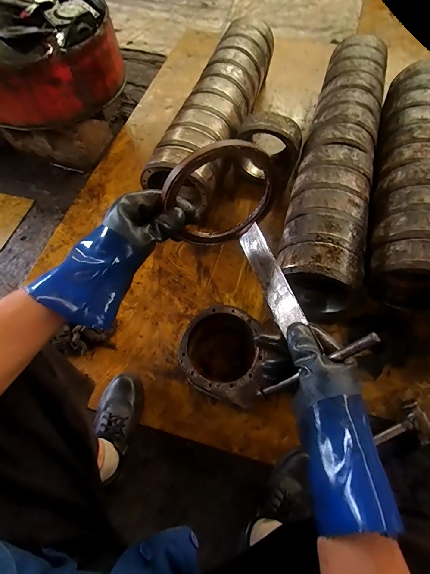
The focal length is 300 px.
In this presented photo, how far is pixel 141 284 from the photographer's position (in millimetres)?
935

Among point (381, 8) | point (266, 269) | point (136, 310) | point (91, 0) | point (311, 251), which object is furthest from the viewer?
point (381, 8)

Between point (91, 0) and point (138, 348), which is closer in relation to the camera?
point (138, 348)

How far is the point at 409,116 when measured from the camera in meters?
0.94

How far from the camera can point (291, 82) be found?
1386 mm

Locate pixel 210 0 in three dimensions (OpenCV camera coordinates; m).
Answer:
(-0.025, -1.726, 1.784)

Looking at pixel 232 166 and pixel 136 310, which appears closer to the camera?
pixel 136 310

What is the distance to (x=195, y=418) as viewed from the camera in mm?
770

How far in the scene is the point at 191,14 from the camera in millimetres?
1723

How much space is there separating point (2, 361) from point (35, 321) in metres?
0.05

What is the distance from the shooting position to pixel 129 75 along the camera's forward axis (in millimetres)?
1408

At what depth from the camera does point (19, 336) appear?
0.32m

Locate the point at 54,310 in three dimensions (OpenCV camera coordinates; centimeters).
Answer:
(-18.3, 2.7, 33.9)

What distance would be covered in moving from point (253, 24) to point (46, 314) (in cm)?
141.7

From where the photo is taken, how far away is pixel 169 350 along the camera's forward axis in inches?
33.45

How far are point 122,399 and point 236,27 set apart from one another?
139.5 centimetres

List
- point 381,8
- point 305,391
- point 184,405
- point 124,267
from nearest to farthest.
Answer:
1. point 305,391
2. point 124,267
3. point 184,405
4. point 381,8

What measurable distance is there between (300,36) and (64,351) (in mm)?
1893

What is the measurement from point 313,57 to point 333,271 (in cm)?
136.7

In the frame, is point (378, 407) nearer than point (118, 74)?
Yes

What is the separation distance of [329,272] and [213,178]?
0.47m

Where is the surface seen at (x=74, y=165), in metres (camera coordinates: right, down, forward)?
(-0.545, -0.469, 1.148)

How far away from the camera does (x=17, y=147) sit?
1173 mm
